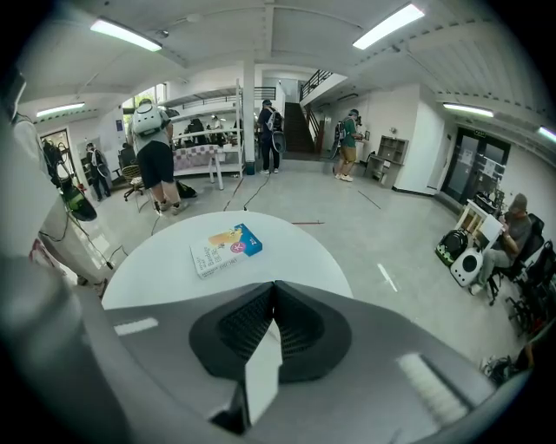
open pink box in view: No
